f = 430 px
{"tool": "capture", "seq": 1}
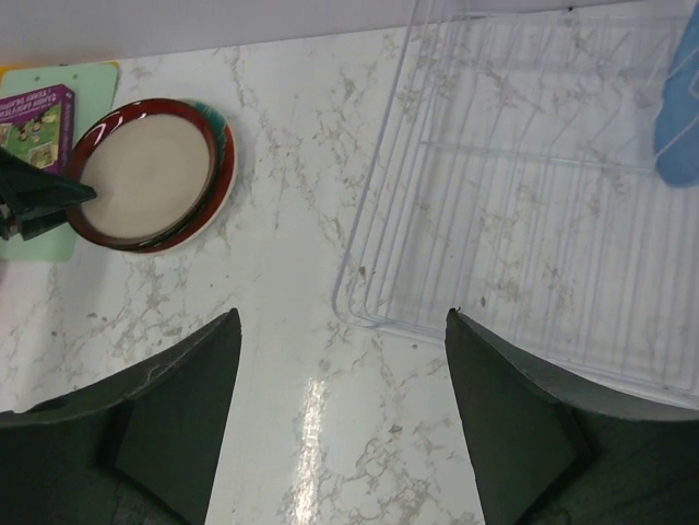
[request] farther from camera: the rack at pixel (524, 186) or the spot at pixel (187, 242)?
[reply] spot at pixel (187, 242)
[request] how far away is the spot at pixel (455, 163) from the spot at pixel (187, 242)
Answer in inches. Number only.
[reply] 13.3
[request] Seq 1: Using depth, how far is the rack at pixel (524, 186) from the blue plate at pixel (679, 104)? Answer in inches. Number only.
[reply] 5.6
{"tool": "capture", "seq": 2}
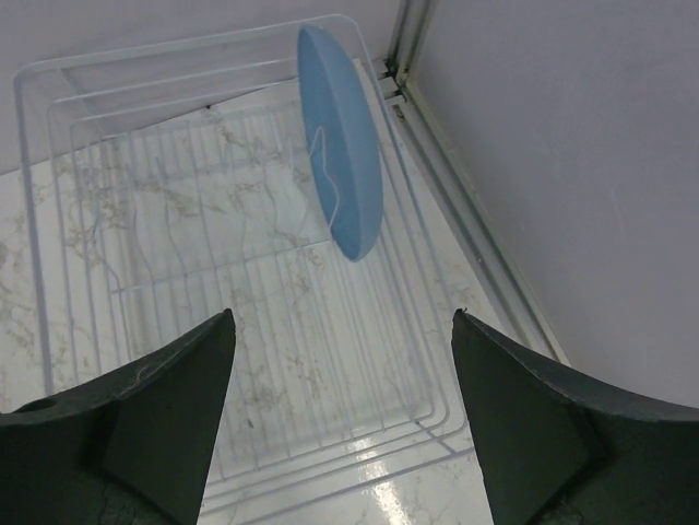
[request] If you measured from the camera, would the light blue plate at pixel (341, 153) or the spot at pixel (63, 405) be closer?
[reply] spot at pixel (63, 405)
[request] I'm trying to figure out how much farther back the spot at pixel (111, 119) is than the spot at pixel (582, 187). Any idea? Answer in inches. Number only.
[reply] 2.9
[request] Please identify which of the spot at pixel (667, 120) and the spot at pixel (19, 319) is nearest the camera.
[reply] spot at pixel (667, 120)
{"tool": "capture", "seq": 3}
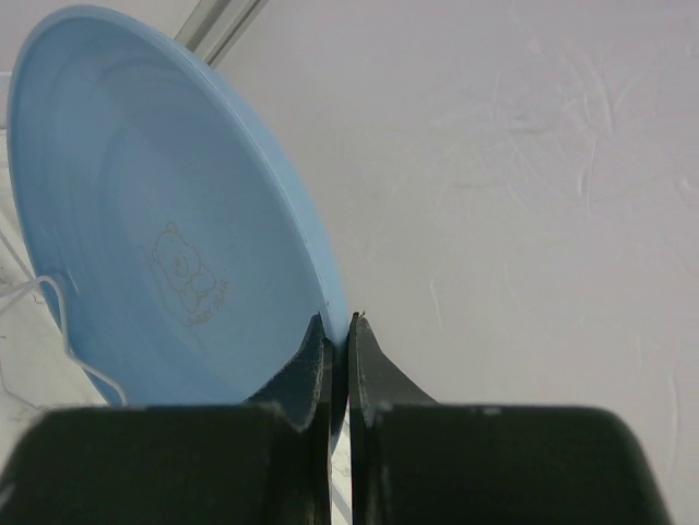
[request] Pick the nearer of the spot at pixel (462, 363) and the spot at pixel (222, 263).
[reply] spot at pixel (222, 263)
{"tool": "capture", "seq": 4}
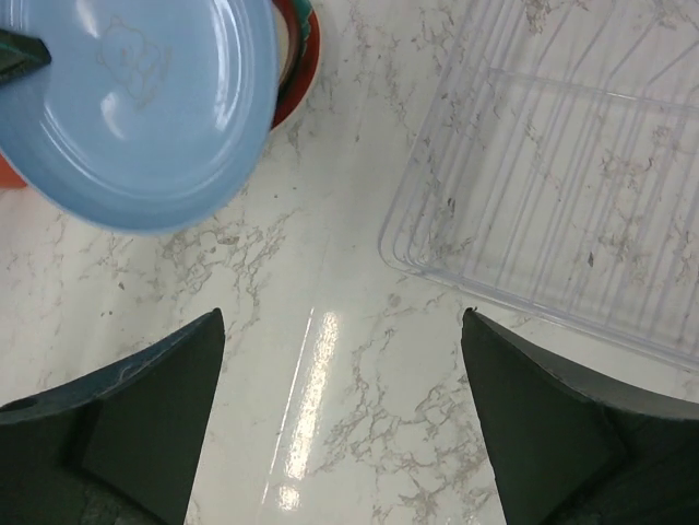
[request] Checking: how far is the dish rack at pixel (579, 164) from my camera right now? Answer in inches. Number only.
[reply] 15.0
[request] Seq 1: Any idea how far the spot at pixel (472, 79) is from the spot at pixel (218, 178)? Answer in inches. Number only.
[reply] 12.5
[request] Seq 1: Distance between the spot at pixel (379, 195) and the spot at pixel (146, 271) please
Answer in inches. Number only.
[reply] 12.2
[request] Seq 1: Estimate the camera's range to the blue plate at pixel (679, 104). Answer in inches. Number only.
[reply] 14.6
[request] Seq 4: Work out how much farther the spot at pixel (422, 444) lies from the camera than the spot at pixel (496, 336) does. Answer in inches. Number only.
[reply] 10.4
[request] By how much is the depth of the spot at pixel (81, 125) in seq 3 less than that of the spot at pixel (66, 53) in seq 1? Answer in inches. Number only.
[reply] 18.6
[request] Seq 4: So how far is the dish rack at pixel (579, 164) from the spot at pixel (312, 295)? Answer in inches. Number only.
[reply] 10.9
